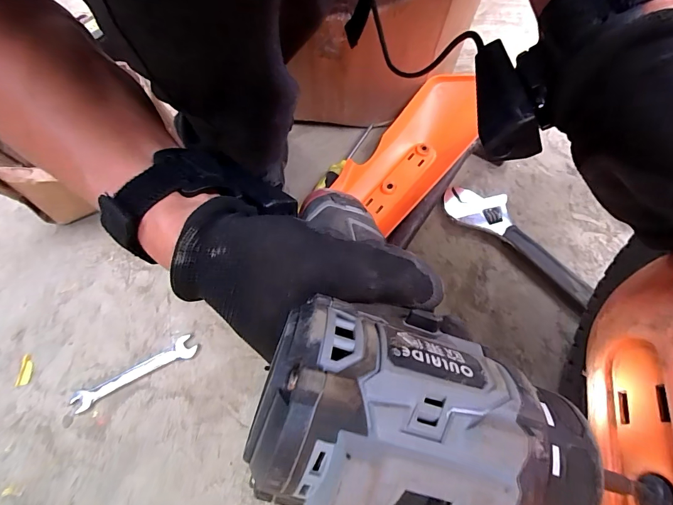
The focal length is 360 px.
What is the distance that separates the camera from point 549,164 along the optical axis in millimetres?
495

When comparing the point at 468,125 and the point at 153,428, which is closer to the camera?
the point at 153,428

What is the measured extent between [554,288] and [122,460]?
1.606 ft

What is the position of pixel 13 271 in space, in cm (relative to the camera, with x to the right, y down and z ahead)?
(-41.1, 2.4, 45.3)

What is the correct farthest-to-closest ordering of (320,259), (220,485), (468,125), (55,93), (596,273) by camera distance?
(468,125), (596,273), (220,485), (55,93), (320,259)

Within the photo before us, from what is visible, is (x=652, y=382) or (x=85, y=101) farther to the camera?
(x=85, y=101)

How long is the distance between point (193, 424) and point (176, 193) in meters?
0.282

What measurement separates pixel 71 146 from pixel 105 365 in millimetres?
296

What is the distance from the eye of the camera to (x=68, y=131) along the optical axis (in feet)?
0.616

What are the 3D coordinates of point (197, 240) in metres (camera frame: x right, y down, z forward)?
(-0.061, -0.005, 0.157)

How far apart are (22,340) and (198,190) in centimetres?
38.9

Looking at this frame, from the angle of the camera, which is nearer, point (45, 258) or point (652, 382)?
point (652, 382)

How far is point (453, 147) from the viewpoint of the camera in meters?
0.492

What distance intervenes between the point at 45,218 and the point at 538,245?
2.050 ft

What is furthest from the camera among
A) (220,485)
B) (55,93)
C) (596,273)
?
(596,273)

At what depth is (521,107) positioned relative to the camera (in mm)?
190

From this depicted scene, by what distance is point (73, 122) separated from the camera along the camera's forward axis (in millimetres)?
187

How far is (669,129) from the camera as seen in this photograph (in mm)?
136

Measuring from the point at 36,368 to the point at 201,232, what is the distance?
1.262 feet

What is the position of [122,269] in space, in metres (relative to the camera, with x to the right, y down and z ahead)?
(-0.264, 0.021, 0.440)

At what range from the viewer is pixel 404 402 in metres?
0.096

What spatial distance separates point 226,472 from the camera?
1.118 ft

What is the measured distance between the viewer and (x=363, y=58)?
42.1cm
